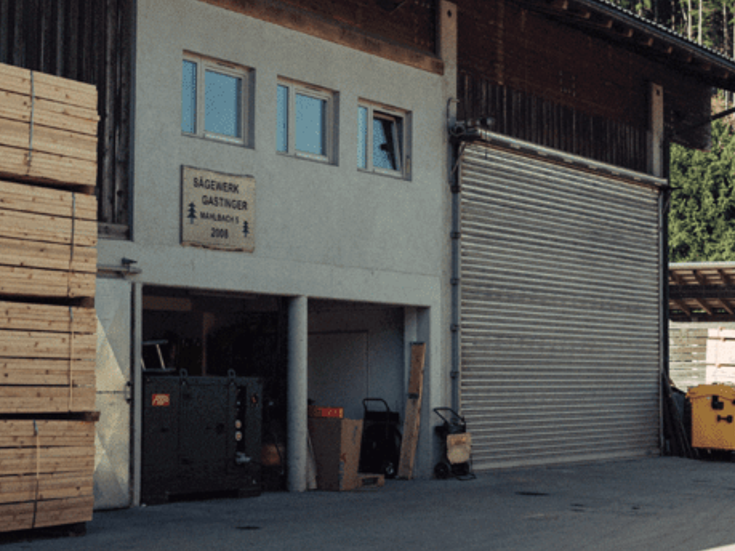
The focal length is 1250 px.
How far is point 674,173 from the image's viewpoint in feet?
172

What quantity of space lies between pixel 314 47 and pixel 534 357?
6.98m

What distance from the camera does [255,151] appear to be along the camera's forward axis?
16.4 metres

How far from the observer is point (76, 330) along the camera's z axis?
40.3ft

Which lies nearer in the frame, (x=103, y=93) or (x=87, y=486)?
(x=87, y=486)

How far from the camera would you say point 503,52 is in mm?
21022

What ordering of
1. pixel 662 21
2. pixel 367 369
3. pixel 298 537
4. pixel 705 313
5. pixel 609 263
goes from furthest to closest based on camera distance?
pixel 662 21 → pixel 705 313 → pixel 609 263 → pixel 367 369 → pixel 298 537

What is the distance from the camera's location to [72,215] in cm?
1236

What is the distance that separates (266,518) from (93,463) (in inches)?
82.6

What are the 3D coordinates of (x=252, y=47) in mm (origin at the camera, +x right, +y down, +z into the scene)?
(-1498, -2983, 16444)

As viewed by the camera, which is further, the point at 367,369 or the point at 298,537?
the point at 367,369

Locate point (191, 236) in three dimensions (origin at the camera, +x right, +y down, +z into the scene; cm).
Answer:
(-214, -48, 1535)

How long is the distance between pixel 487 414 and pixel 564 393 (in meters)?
2.45

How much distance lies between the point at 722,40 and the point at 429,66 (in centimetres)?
5931

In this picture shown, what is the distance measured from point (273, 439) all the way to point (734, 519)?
6.34 meters

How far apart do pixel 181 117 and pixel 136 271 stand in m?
2.16

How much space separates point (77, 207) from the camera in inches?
489

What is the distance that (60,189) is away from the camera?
12389 mm

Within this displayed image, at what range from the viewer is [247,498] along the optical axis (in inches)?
619

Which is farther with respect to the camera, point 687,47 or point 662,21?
point 662,21

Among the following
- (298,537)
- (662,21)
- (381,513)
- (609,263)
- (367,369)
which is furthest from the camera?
(662,21)

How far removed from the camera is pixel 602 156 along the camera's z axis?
2342cm

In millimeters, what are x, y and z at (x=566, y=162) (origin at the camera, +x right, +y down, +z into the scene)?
(3564, -2024, 22245)
